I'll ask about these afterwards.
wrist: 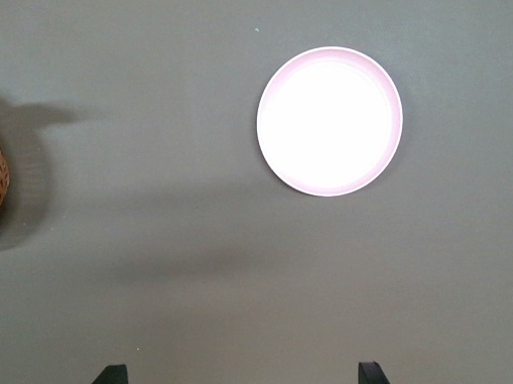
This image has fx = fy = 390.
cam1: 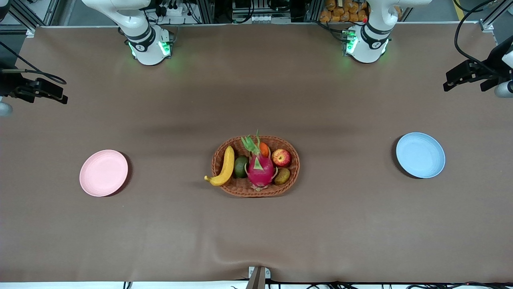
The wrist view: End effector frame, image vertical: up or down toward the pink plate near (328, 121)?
Up.
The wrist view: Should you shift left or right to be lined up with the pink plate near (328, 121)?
Right.
